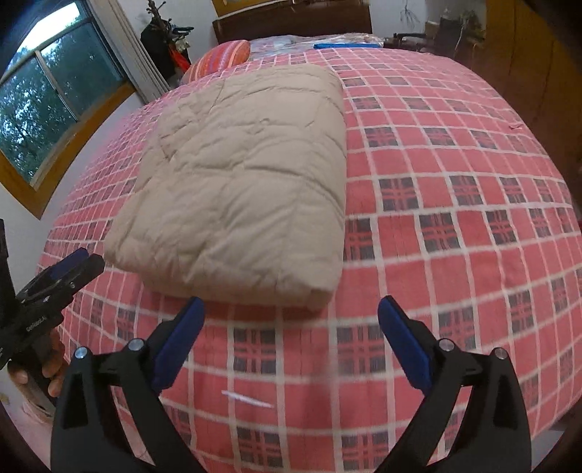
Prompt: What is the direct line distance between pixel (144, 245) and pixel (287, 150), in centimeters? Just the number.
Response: 13.6

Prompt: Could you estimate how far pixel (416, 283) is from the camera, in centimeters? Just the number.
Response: 17.4

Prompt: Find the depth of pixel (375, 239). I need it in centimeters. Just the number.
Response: 20.1

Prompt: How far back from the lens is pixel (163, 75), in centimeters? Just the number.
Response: 149.8

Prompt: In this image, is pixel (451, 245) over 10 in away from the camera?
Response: No.

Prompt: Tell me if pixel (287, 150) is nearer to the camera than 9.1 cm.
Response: No.

